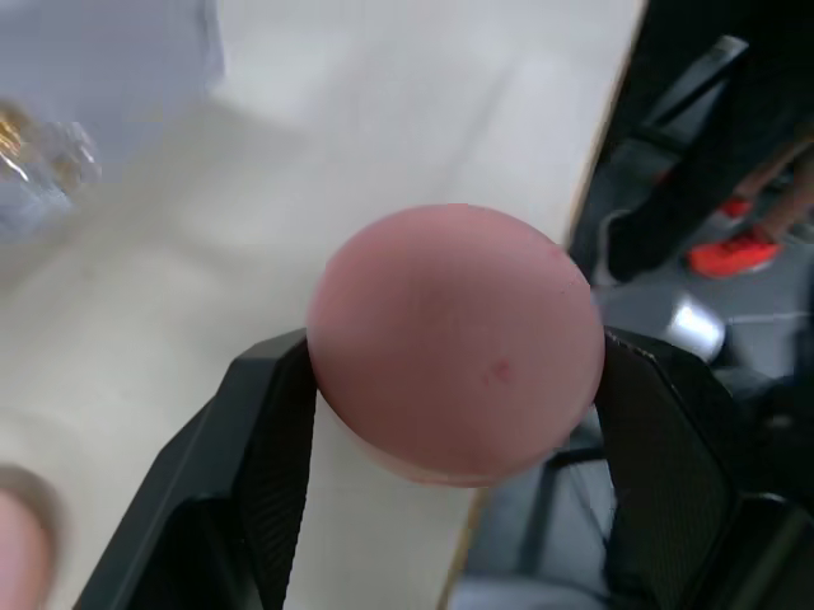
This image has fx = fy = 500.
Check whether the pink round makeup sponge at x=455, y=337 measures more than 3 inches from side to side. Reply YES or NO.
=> NO
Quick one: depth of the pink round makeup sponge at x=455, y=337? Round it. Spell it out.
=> three inches
